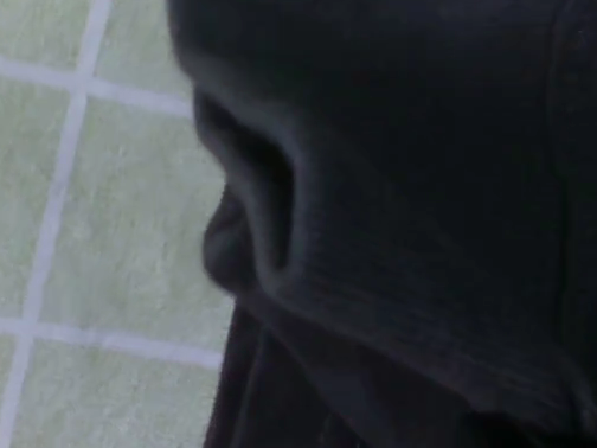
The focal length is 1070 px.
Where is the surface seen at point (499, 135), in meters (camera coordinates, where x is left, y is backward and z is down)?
(-0.029, -0.160, -0.013)

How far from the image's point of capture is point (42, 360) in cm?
17.0

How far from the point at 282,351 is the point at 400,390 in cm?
1.9

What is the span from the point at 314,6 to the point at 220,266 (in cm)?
4.2

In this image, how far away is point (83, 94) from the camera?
0.526 ft

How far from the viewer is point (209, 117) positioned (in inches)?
6.21

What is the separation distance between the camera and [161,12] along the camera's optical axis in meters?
0.158

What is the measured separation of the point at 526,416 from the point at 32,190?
0.261 ft

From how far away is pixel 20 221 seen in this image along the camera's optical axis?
16.4 cm

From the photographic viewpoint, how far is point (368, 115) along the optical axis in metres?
0.156

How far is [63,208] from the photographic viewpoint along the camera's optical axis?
164mm

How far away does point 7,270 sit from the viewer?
0.543 ft

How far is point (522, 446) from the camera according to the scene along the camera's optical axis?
0.354 feet

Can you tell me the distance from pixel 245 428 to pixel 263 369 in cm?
1.1

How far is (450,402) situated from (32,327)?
2.60 inches

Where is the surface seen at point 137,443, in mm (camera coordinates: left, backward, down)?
(26, -175, 36)

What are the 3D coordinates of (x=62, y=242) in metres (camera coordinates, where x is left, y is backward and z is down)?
(0.037, -0.165, 0.003)
